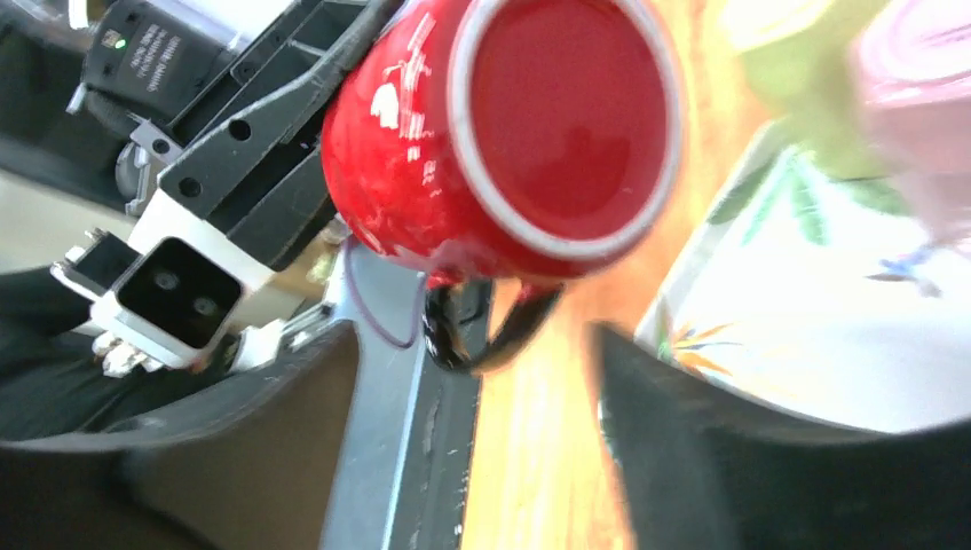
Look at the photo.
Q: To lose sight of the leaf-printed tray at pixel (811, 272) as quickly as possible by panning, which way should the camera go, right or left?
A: Left.
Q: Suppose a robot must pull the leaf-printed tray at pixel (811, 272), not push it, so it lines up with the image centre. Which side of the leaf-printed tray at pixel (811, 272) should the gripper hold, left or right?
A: Left.
